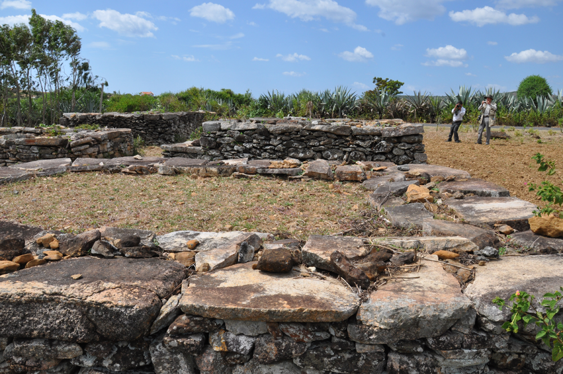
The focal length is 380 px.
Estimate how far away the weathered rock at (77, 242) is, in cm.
286.7
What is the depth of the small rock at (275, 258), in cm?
250.6
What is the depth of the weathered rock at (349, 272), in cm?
240.0
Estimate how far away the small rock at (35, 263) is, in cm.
266.6
